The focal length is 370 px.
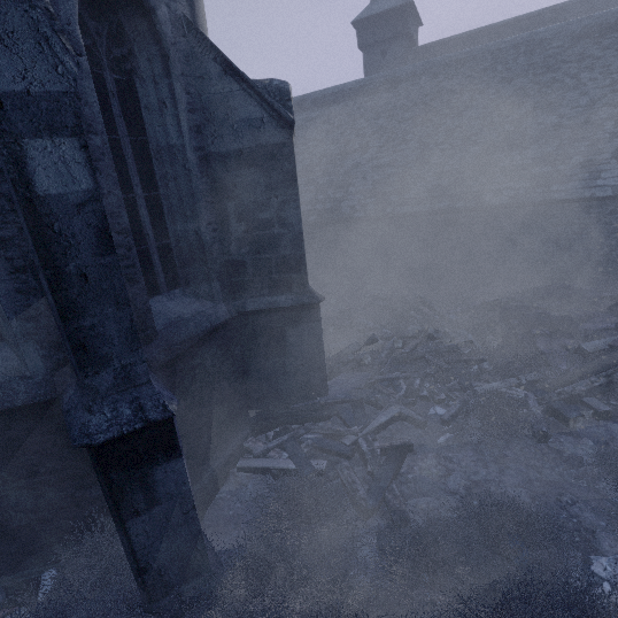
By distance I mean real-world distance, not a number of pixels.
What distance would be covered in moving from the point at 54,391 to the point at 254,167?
381 cm

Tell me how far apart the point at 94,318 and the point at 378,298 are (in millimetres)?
10375

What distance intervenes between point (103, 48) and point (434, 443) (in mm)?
6745

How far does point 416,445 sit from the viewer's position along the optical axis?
222 inches

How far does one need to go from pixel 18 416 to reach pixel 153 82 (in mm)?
4081

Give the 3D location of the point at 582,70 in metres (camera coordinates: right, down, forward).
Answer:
(9.80, -8.50, 14.04)

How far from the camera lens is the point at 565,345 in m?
7.65

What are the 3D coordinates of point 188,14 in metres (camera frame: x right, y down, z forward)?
(-1.56, -3.78, 4.89)

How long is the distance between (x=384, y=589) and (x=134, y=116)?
5983mm

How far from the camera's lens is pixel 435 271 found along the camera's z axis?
46.6 ft

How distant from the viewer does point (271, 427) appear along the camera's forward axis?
6.30m

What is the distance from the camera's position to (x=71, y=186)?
2525mm

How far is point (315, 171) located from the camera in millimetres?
17074

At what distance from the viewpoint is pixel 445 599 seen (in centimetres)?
341

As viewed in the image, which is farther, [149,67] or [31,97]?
[149,67]

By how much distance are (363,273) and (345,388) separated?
960 cm

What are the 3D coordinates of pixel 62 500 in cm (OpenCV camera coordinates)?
(-258, 200, 365)

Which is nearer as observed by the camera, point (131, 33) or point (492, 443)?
point (131, 33)

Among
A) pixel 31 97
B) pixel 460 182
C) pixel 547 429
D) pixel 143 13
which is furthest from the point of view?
pixel 460 182

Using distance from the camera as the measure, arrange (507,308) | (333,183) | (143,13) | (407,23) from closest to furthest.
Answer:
(143,13) → (507,308) → (333,183) → (407,23)

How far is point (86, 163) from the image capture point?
255cm

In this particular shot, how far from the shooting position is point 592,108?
13.1 metres
